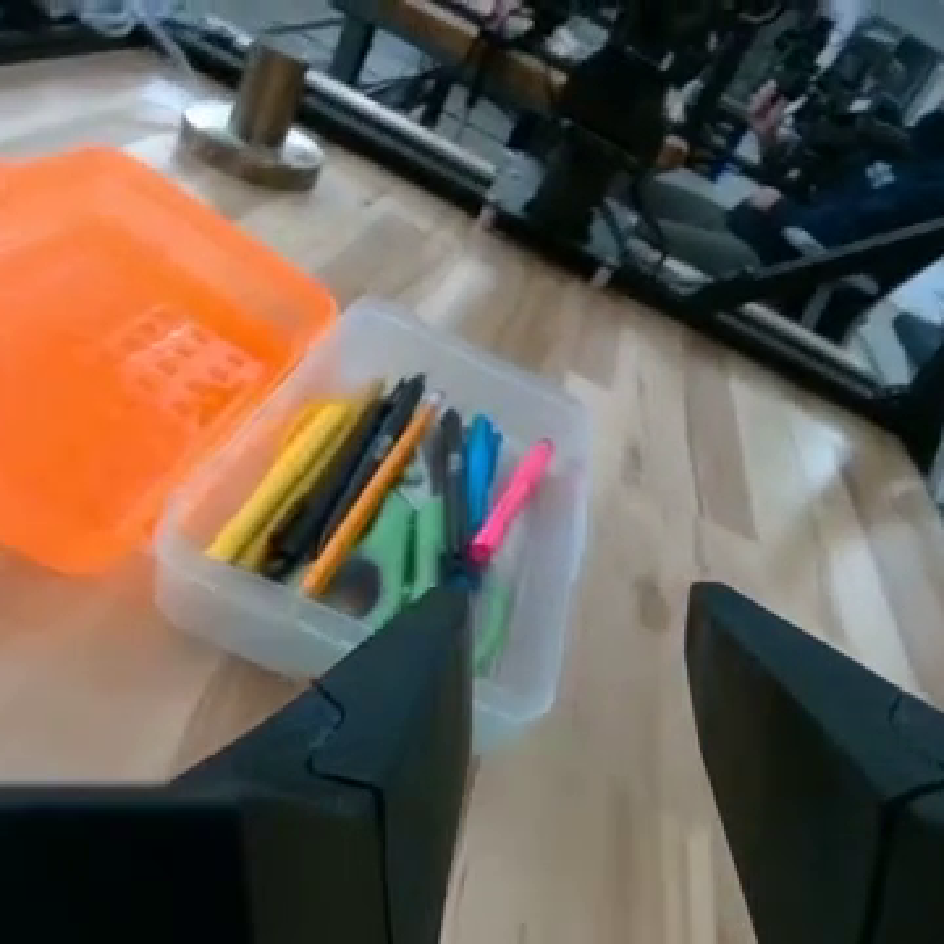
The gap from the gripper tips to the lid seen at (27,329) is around 30.9 centimetres.
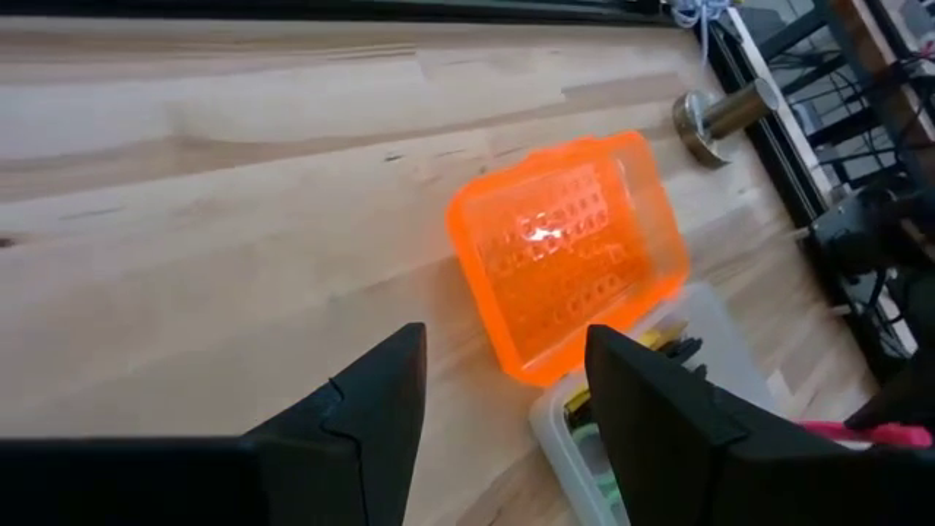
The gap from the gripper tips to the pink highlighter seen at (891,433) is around 23.1 centimetres.
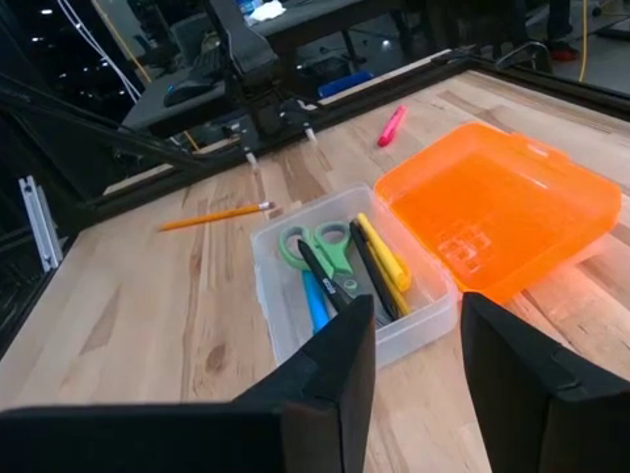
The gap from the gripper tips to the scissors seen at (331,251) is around 29.0 centimetres.
